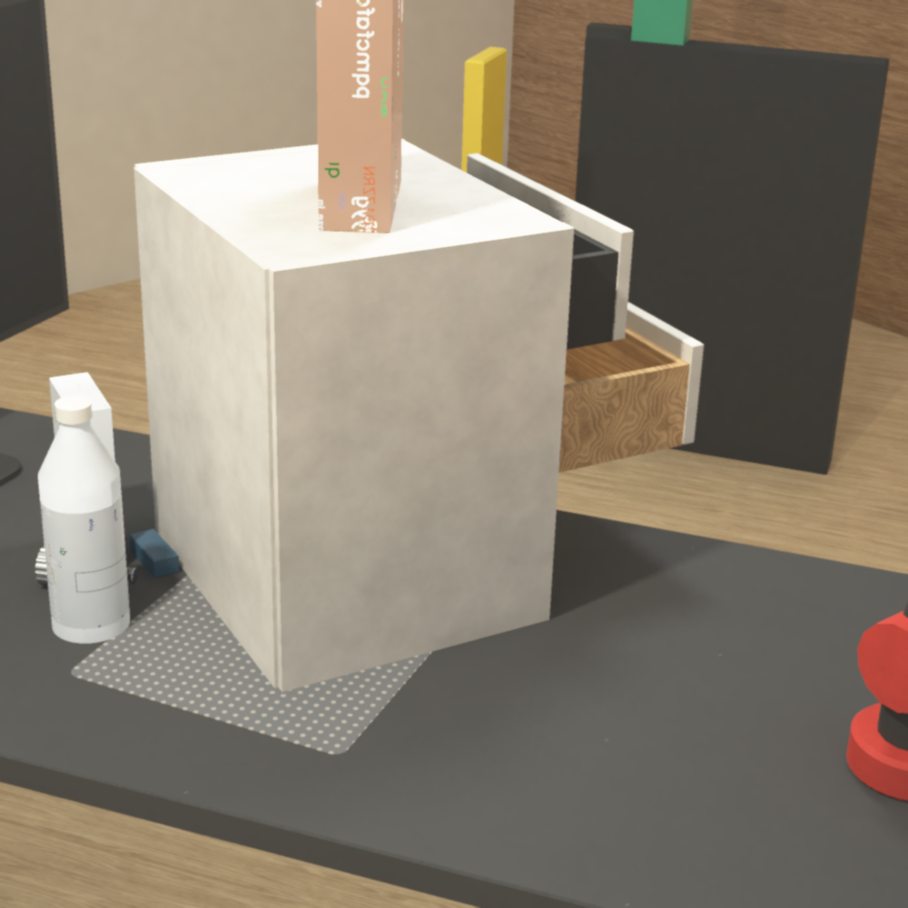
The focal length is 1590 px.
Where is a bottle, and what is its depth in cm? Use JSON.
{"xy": [83, 530], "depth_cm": 136.0}
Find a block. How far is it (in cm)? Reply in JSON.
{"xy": [154, 553], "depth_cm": 151.8}
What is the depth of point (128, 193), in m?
4.49
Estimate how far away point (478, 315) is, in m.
1.29
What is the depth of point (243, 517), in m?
1.34
